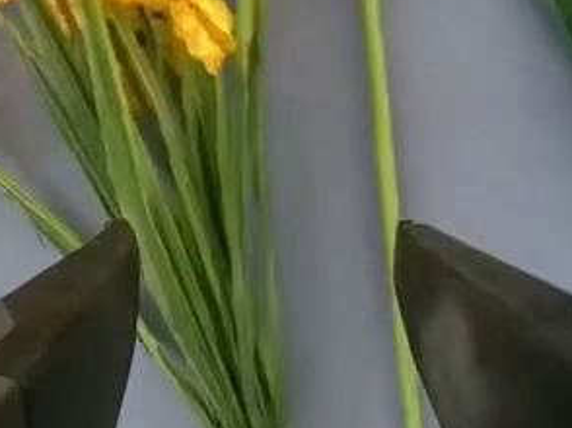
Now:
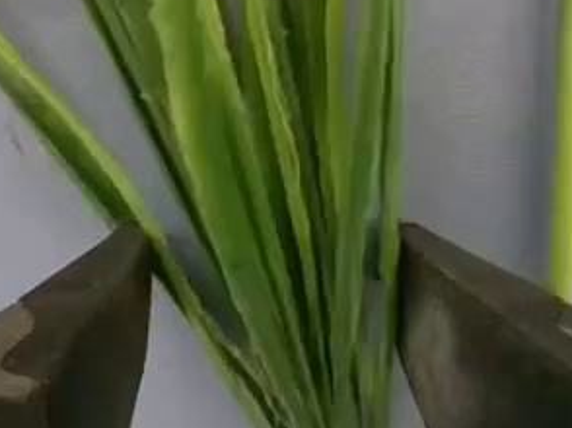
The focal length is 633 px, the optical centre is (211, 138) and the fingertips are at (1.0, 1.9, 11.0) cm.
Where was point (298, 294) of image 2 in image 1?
[216, 323]
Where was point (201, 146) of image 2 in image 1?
[145, 239]
